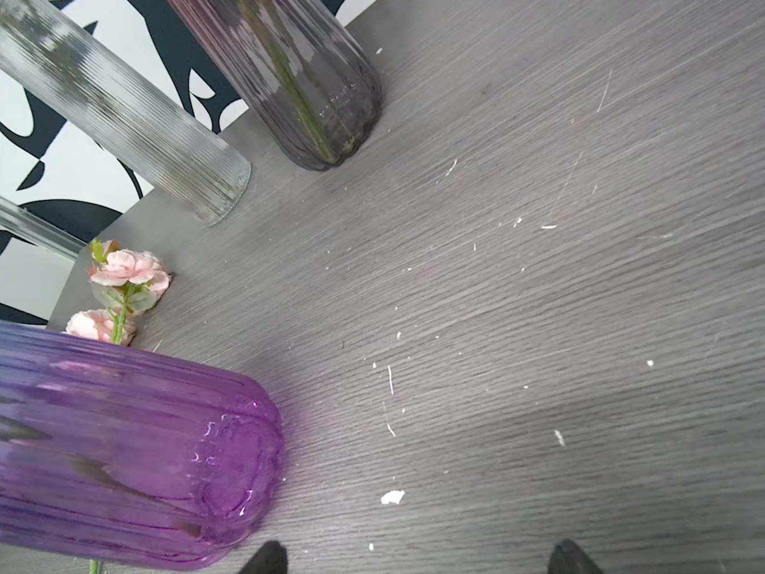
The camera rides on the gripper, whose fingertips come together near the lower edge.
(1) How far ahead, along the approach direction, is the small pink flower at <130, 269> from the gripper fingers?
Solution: About 0.323 m.
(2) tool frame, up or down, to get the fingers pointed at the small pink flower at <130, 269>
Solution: Down.
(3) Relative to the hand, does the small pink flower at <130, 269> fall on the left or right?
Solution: Left!
